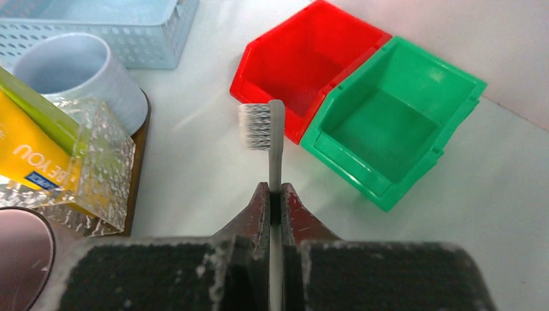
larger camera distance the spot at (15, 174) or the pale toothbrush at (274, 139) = spot at (15, 174)
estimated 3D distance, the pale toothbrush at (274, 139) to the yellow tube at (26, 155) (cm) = 18.9
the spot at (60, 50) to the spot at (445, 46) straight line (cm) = 50.6
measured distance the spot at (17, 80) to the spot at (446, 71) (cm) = 39.9
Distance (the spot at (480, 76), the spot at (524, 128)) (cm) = 9.5
